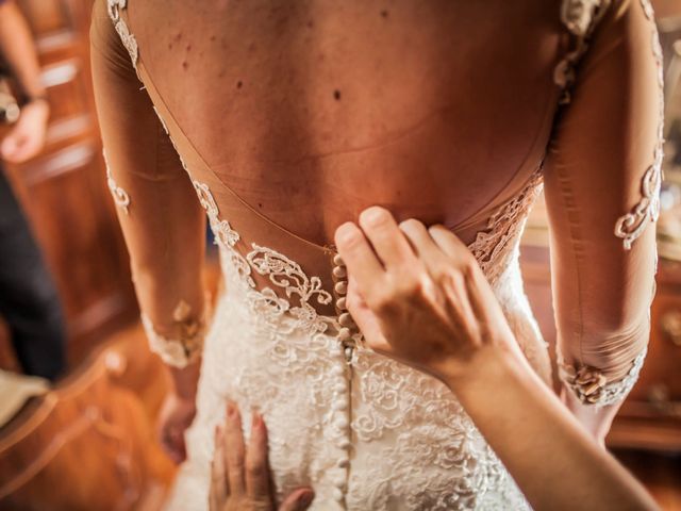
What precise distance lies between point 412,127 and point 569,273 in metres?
0.24

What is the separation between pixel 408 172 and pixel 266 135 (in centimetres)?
13

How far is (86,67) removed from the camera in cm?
210

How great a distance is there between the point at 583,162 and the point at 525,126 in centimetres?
6

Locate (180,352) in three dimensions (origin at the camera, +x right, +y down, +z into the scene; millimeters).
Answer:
(-249, 151, 903)

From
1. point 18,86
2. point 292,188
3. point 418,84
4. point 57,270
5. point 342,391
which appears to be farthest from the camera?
point 57,270

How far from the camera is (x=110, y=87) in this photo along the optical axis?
0.61 meters

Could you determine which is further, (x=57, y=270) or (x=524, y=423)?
(x=57, y=270)

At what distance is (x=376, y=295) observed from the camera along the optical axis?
480 mm

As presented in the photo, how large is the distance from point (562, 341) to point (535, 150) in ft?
0.94

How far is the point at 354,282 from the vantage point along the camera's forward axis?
1.73 ft

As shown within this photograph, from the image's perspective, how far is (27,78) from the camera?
1703mm

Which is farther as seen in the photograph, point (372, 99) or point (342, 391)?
point (342, 391)

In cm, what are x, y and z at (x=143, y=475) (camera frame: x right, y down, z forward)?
(-51, 57, 151)

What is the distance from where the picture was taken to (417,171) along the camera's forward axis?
1.63 ft

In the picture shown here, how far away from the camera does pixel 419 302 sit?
47 centimetres

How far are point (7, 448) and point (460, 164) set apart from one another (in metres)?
1.07

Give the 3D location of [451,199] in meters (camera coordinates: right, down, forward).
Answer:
(0.10, -0.05, 0.51)

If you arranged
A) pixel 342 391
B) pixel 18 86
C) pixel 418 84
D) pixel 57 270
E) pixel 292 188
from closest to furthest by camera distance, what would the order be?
pixel 418 84, pixel 292 188, pixel 342 391, pixel 18 86, pixel 57 270

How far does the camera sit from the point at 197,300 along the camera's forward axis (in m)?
0.87

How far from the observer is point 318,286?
2.02 ft

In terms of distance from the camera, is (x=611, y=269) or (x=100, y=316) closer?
(x=611, y=269)

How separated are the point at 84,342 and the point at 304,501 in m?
1.92
